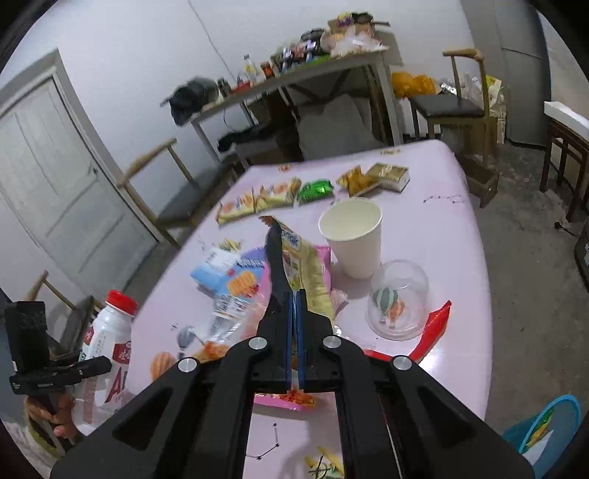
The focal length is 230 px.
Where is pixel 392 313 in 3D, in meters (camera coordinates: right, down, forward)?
(0.114, 0.078, 0.231)

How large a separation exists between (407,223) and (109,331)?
0.421 meters

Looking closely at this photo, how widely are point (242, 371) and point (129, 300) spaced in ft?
0.726

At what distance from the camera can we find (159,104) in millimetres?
1367

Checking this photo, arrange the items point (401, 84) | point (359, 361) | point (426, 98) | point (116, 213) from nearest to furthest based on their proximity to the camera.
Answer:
point (359, 361) < point (426, 98) < point (401, 84) < point (116, 213)

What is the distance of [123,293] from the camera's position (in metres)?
1.484

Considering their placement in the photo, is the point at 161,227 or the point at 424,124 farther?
the point at 424,124

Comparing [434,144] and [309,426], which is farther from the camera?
[434,144]

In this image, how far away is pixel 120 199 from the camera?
56.28 inches

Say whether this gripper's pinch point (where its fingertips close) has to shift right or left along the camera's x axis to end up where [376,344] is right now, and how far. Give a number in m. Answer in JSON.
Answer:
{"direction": "right", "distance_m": 0.090}

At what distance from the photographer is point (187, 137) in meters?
1.663

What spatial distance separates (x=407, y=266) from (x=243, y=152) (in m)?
1.323

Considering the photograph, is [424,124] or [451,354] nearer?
[451,354]

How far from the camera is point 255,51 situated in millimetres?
1678

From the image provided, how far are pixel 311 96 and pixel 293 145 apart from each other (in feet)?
2.278

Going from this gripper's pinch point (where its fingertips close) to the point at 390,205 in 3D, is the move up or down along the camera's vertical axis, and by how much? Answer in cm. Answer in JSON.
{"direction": "up", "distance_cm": 10.2}

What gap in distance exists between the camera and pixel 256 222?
0.472 m

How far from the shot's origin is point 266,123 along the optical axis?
4.435 ft

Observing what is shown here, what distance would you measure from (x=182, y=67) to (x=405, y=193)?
227.0 cm

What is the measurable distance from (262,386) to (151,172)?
186.3 cm

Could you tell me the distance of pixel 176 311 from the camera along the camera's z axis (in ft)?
1.197

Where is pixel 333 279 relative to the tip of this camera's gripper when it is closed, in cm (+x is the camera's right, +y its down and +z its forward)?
(5.5, 1.1, 16.8)

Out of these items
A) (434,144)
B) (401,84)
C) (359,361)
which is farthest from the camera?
(401,84)

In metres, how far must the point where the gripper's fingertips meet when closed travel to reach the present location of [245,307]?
0.099

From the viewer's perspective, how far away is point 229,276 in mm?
262

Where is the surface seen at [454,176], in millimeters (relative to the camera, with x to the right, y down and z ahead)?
(328, -135, 354)

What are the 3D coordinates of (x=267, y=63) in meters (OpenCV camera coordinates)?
(-0.158, -1.182, 1.135)
